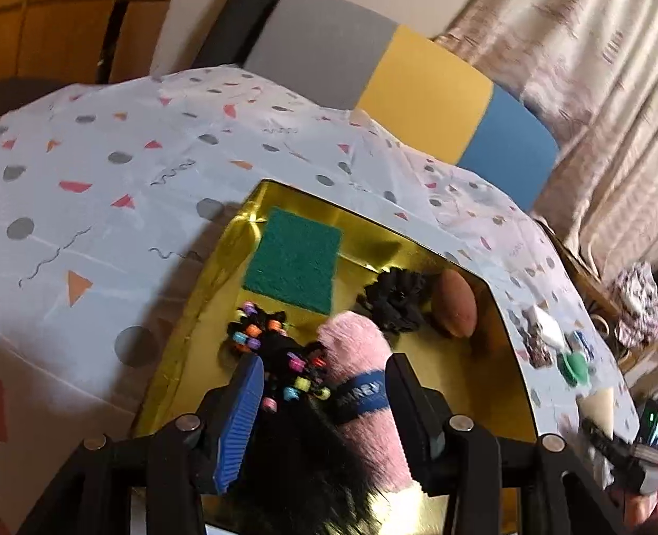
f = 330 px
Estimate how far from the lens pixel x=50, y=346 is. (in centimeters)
14.7 cm or so.

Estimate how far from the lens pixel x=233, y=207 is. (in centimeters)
It's about 32.8 cm away.

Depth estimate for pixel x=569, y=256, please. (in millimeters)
Roughly 1037 mm.

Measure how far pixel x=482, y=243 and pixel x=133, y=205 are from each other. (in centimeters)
Close to 66.0 cm.

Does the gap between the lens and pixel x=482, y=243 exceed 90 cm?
No

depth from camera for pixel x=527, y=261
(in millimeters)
I'd estimate 654 mm.

